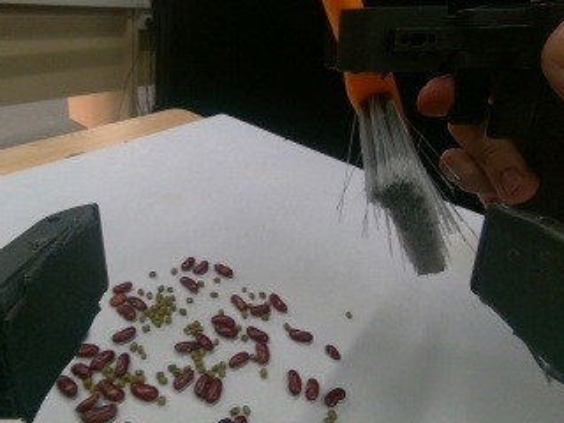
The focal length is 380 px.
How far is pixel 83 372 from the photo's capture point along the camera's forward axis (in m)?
0.210

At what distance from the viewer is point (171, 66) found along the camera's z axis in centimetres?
132.1

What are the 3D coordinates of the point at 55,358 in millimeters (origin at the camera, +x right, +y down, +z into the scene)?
(-41, 27, 66)

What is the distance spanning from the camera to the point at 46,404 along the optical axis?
19.5 cm

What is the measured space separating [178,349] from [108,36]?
1.610 meters

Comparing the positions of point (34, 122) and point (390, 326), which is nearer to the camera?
point (390, 326)

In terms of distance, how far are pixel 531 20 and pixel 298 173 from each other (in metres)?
0.355

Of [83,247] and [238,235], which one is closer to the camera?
[83,247]

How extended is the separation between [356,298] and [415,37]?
216 mm

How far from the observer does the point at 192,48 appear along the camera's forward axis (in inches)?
47.17

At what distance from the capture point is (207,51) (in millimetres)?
1149

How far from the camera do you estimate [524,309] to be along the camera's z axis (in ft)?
0.276

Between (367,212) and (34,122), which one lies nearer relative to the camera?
(367,212)

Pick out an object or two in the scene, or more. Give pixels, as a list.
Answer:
- bristles [402,201]

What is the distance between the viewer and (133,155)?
0.454m

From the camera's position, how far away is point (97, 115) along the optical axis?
1757mm

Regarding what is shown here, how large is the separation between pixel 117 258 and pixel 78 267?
0.246 metres

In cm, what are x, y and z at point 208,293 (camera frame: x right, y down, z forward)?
(-5.6, 6.2, 28.8)
